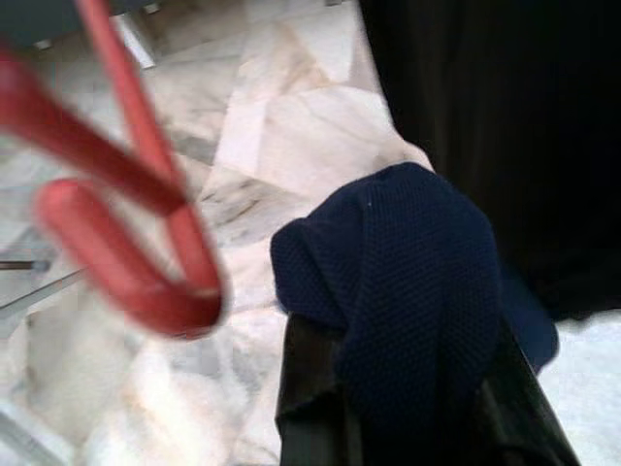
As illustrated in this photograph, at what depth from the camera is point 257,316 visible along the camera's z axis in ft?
2.527

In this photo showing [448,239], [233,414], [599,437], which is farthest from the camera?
[233,414]

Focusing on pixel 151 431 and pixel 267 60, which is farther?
pixel 267 60

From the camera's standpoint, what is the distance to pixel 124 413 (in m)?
0.765

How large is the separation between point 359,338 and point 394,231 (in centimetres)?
1.7

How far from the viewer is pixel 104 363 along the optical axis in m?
0.814

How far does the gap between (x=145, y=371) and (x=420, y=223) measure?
2.800ft

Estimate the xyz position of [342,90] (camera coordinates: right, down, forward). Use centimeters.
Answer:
(7.1, -33.4, 93.6)

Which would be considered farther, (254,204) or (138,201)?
(254,204)

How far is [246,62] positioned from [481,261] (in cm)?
110.0

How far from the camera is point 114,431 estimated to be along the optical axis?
0.756 meters

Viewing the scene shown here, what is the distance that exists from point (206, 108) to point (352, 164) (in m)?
0.433

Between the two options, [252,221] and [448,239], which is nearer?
[448,239]

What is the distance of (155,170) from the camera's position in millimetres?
78

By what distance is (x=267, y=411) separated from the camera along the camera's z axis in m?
0.698

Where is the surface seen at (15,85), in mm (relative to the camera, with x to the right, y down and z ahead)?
(-55, -27, 72)

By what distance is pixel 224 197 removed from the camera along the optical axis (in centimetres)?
89.6

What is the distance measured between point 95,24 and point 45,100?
64 millimetres

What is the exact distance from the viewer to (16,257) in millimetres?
967

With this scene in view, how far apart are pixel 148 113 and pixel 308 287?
7.0 centimetres

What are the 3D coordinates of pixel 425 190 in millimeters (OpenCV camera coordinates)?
(19, -7, 66)

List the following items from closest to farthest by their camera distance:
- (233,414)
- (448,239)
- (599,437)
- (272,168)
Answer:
(448,239)
(599,437)
(233,414)
(272,168)

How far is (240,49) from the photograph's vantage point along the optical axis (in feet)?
3.510
